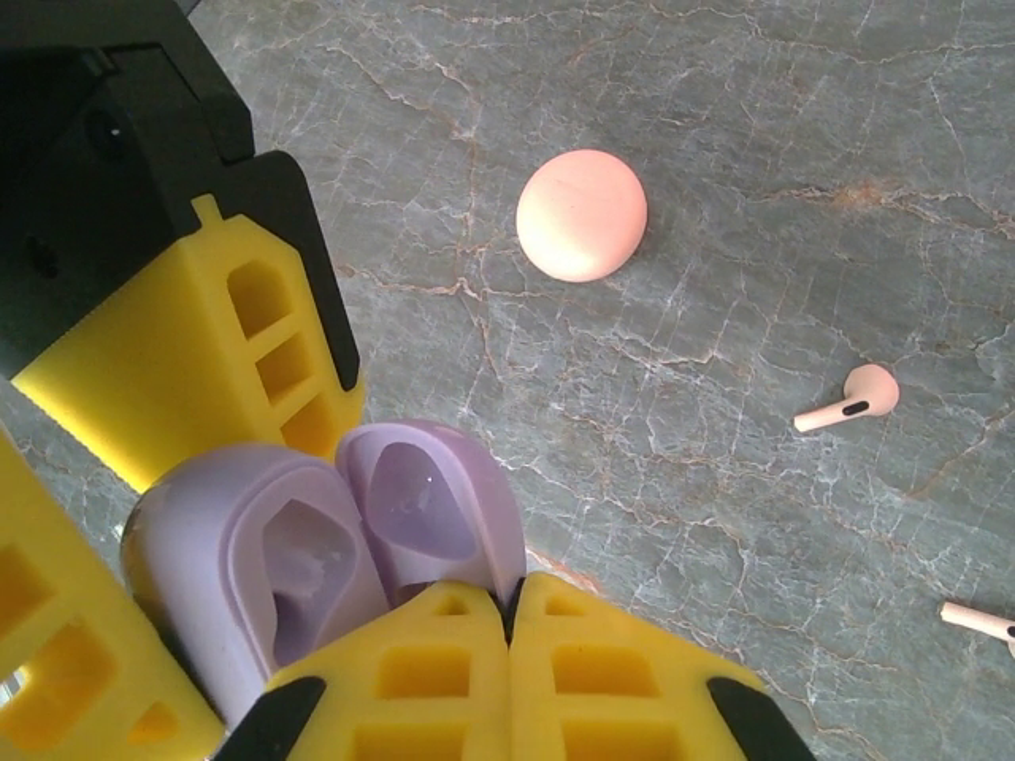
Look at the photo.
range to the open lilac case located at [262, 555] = 0.069 m
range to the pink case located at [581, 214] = 0.225 m
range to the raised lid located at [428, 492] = 0.082 m
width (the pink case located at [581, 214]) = 0.049 m
